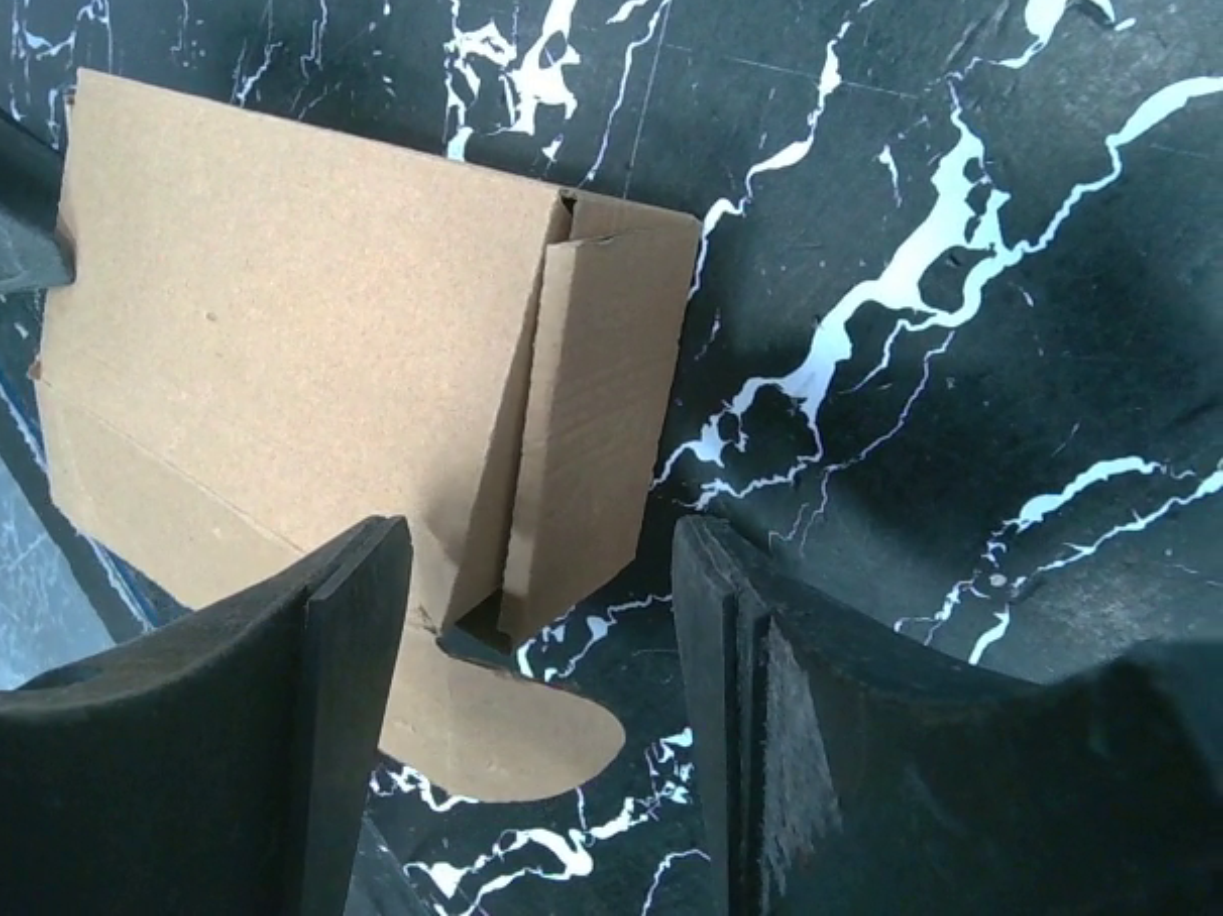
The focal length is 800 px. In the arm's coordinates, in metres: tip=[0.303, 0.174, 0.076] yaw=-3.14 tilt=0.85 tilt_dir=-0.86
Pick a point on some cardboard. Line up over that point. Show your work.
Cardboard: at (319, 329)
Where the gripper would land: (687, 454)
Error right in the picture ≈ -0.059 m
Error up in the picture ≈ 0.032 m
Picture right, in the arm's axes = (cos(yaw), sin(yaw)) = (cos(-3.14), sin(-3.14)) = (-1.000, -0.002)
Picture up, in the arm's axes = (-sin(yaw), cos(yaw)) = (0.002, -1.000)
Move = error right × picture right + error up × picture up = -0.059 × (-1.000, -0.002) + 0.032 × (0.002, -1.000) = (0.059, -0.032) m
New position = tip + move = (0.303, 0.174) + (0.059, -0.032) = (0.362, 0.142) m
Length of the move = √(0.059² + (-0.032)²) = 0.067 m
Already lined up (within 0.02 m)? 0.067 ≥ 0.02, so no
